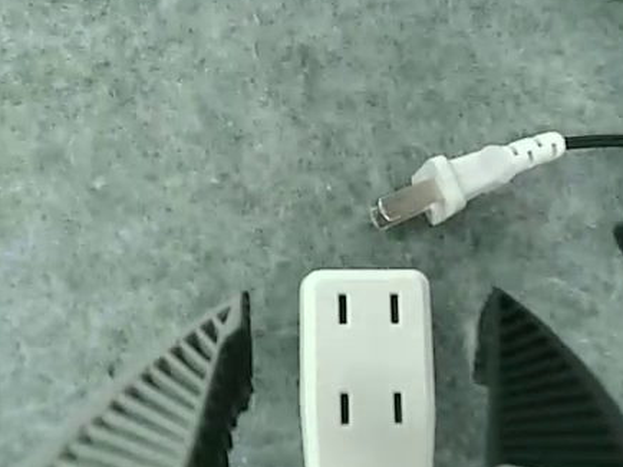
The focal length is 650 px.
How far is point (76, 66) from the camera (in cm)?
17.8
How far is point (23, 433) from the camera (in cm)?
15.3
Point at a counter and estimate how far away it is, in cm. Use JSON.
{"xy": [76, 69], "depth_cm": 17.8}
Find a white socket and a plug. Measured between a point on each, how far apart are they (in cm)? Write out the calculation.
White socket: pixel (366, 377), depth ≈ 14.5 cm
Plug: pixel (464, 177), depth ≈ 16.3 cm
Gap in the image plane ≈ 5.2 cm
Depth gap = 16.3 - 14.5 = 1.8 cm
Total distance = sqrt(gap in the image plane^2 + depth gap^2) = sqrt(5.2^2 + 1.8^2) = 5.5 cm
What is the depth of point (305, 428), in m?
0.146
